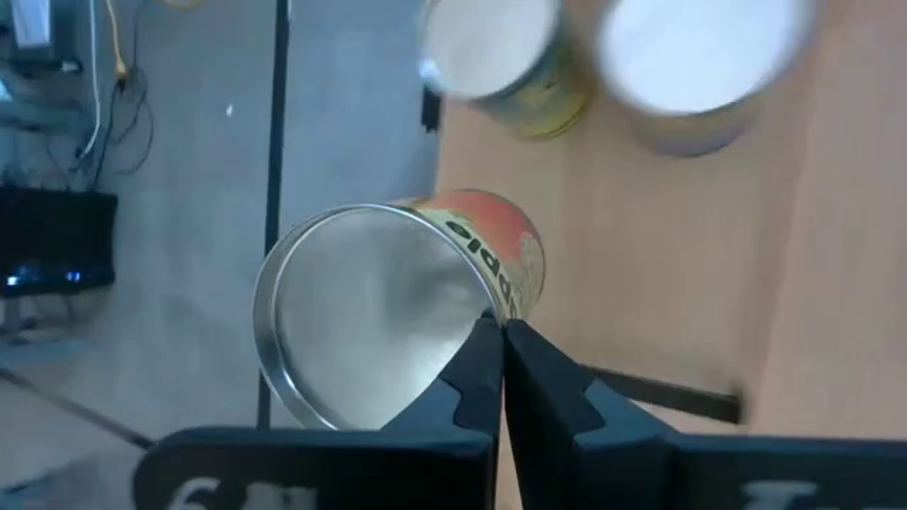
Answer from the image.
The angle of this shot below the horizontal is 63°.
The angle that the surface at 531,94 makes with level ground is 88°.
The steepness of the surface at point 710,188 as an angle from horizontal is 0°.
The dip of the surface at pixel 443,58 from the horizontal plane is 8°.
